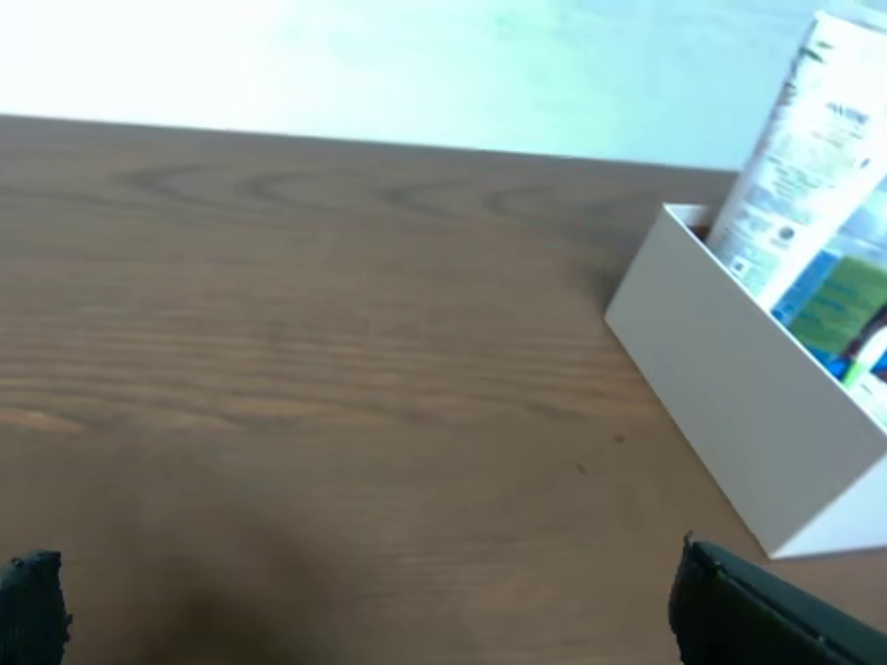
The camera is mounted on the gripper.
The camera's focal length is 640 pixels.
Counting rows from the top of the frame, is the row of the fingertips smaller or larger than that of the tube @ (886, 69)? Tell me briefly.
The row number is larger for the fingertips.
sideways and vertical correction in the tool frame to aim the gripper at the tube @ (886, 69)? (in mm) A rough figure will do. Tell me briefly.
Move 248 mm right and 62 mm up.
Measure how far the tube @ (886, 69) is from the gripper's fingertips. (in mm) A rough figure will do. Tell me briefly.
The tube @ (886, 69) sits 360 mm from the gripper's fingertips.
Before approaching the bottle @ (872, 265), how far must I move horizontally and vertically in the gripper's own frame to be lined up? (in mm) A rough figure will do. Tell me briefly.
It's 297 mm right and 41 mm down.
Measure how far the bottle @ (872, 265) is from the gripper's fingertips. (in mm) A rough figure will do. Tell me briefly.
The bottle @ (872, 265) sits 409 mm from the gripper's fingertips.
